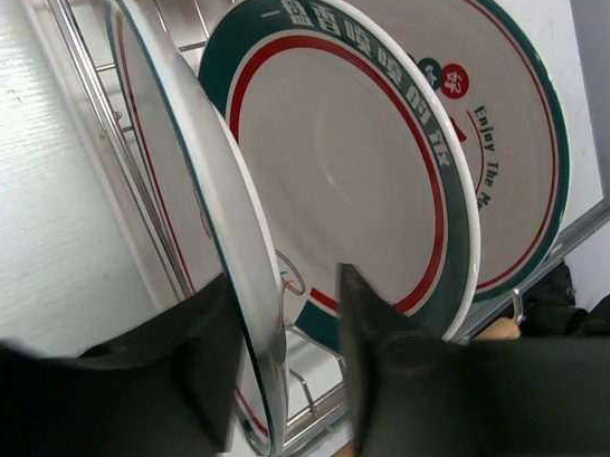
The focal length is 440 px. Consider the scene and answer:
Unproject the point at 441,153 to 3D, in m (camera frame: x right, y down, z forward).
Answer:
(0.050, -0.027, 0.158)

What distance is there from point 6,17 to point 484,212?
0.31m

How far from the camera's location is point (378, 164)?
0.671 feet

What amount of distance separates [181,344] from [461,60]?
19.9cm

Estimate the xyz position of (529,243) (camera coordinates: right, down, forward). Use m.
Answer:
(0.110, 0.007, 0.214)

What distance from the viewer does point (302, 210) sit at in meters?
0.27

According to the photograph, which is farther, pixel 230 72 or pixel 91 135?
pixel 91 135

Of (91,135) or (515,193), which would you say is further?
(91,135)

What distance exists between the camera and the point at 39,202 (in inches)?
11.03

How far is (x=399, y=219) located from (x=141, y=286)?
20.2 centimetres

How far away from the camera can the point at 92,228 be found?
29.7 centimetres

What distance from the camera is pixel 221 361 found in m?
0.11

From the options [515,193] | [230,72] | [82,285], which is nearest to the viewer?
[515,193]

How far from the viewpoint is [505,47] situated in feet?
0.61

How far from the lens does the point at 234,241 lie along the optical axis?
10.6 centimetres

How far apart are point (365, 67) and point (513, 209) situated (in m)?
0.11

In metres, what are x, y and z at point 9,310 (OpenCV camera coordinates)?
(-0.187, 0.051, 0.276)

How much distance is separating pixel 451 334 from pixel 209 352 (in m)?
0.12

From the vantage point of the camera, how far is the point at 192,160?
0.10 metres

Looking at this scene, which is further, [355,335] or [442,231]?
[442,231]

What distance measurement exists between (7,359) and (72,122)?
0.954ft

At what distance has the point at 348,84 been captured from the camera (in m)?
0.19

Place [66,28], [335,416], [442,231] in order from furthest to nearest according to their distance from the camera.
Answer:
[335,416], [66,28], [442,231]
